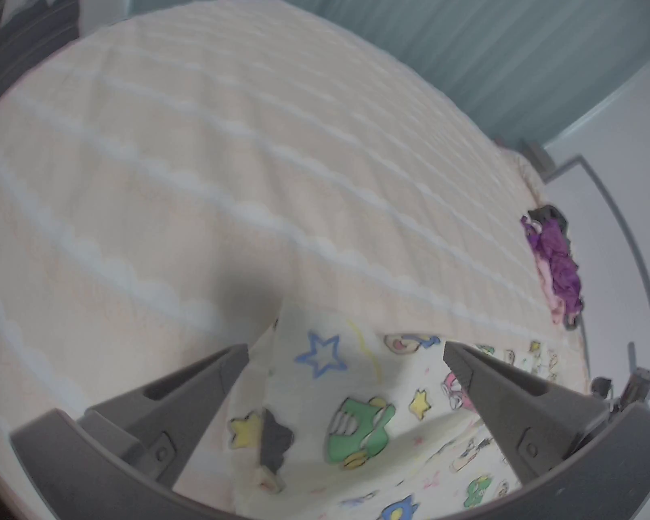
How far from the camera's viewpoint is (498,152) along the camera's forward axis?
2.599ft

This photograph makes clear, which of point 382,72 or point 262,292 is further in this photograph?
point 382,72

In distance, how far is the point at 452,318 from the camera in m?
0.189

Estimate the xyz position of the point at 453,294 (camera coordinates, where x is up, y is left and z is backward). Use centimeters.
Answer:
(-4.0, -14.1, -20.4)

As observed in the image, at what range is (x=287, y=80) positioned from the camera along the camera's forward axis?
0.231 m

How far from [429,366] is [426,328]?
1.64 inches

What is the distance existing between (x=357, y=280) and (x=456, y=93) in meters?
1.505

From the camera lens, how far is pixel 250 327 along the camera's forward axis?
0.388 feet

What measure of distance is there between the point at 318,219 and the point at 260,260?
5.8 centimetres

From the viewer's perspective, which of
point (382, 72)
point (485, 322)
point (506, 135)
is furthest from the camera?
point (506, 135)

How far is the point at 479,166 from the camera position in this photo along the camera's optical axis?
1.530 feet

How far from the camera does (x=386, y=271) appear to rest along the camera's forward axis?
0.175 metres

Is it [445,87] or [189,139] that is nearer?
[189,139]

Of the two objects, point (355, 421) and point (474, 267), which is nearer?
point (355, 421)

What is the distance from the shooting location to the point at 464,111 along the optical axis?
3.269ft

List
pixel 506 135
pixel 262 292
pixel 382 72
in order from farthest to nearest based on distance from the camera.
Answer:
pixel 506 135, pixel 382 72, pixel 262 292

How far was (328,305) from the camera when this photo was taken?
14.3cm

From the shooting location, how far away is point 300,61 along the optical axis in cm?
27.5

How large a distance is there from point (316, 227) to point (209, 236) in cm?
7.8

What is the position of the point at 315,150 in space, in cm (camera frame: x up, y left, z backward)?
(11.0, 1.1, -19.6)

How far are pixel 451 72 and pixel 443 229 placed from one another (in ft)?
4.360

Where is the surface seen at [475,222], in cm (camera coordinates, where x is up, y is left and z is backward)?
(6.2, -25.5, -29.9)

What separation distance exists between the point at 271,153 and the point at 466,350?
7.77 inches
